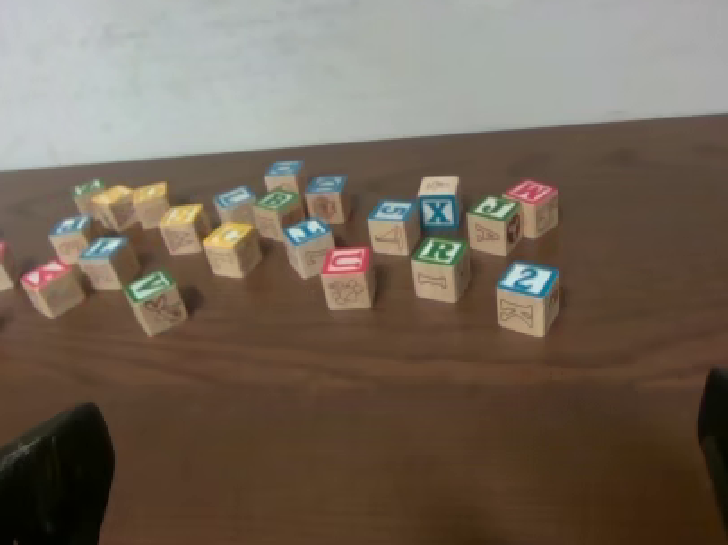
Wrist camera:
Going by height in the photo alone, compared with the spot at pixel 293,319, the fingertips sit lower.
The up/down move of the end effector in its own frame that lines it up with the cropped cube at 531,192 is 3.4 inches down.
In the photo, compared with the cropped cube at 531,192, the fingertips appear lower.
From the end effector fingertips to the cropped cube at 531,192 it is 14.0 inches.
